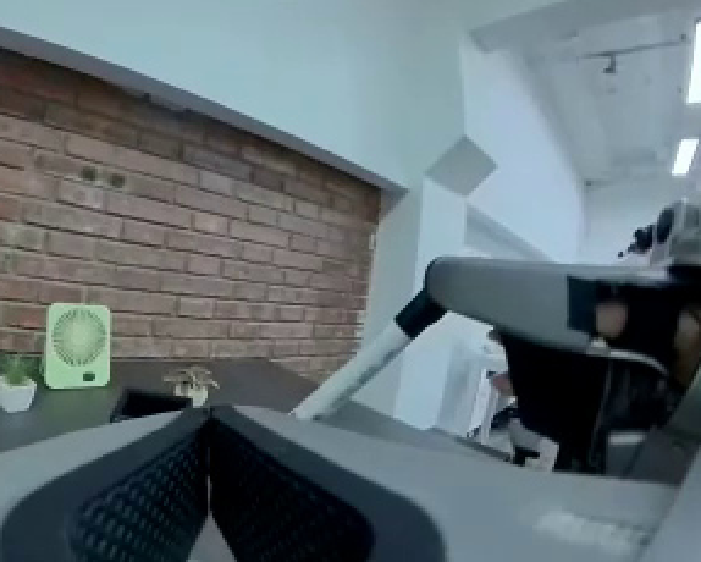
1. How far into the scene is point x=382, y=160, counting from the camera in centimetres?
132.0
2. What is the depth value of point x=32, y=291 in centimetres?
61.3
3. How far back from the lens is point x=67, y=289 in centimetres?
67.5
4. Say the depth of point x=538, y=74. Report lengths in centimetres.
331.6
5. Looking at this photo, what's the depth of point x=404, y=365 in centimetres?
146.1
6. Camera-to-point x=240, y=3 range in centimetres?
80.0
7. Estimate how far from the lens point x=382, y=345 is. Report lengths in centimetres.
21.2
